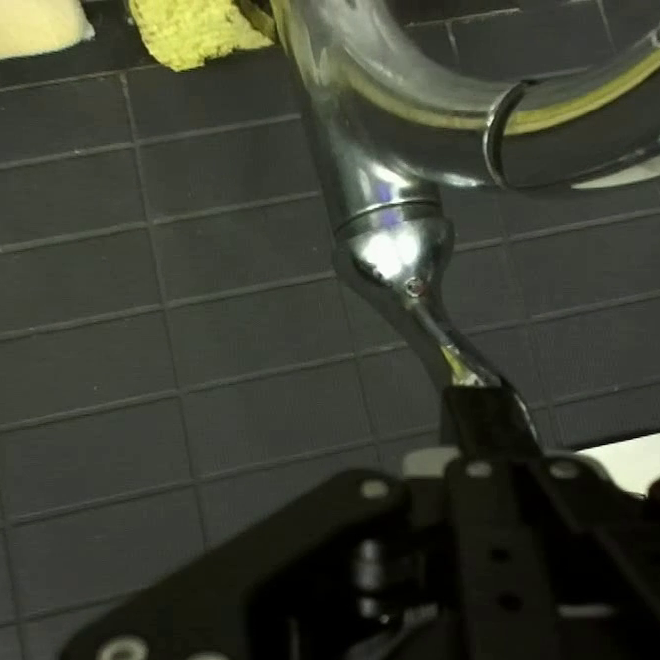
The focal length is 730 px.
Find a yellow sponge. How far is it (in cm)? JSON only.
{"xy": [195, 31], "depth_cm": 35.7}
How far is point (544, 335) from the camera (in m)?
0.412
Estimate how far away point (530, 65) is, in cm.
44.2
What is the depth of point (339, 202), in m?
0.278
